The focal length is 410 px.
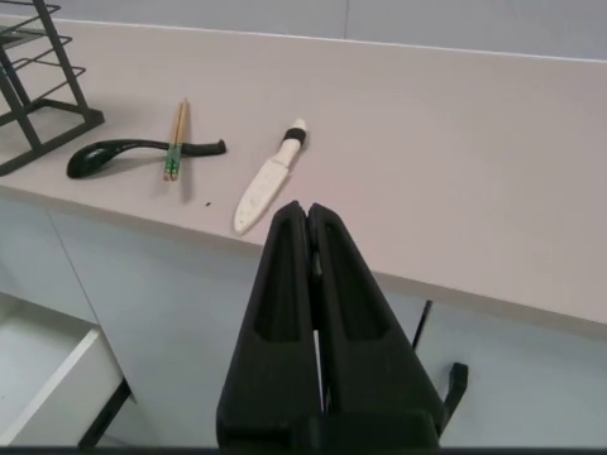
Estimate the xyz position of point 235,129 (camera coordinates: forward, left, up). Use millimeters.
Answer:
(494, 84, 118)

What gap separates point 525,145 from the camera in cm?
47.9

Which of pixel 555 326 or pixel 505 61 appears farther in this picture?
pixel 505 61

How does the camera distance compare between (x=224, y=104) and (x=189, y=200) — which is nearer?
(x=189, y=200)

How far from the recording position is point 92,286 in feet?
1.591

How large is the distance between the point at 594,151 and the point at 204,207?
428 millimetres

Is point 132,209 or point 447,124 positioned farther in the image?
point 447,124

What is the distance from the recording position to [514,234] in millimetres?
353

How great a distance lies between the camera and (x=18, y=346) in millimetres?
703

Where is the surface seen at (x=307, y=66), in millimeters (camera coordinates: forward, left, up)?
(688, -5, 269)

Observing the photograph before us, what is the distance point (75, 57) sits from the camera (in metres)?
0.715

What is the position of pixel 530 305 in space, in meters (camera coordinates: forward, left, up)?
(0.300, -0.159, -0.055)

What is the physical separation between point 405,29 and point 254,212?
0.598 metres

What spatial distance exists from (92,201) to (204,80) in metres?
0.334

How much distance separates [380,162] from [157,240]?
0.239 meters

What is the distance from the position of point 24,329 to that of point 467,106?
83.5cm

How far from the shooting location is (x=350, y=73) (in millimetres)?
661

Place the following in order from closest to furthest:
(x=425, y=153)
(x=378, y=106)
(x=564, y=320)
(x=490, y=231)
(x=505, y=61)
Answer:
(x=564, y=320), (x=490, y=231), (x=425, y=153), (x=378, y=106), (x=505, y=61)

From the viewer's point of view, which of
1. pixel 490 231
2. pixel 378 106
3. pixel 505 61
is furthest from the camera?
pixel 505 61

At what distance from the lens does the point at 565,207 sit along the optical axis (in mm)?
386

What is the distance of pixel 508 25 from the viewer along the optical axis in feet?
2.407

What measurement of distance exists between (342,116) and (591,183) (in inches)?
10.79

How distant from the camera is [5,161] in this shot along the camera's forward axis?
422mm
